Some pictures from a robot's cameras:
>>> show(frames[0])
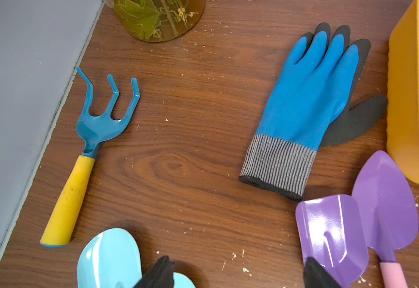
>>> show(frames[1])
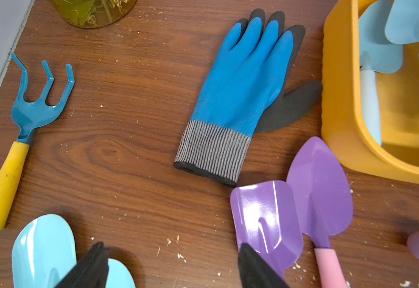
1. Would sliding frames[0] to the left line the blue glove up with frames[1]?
yes
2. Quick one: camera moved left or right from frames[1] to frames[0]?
left
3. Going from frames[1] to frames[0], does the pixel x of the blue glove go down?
no
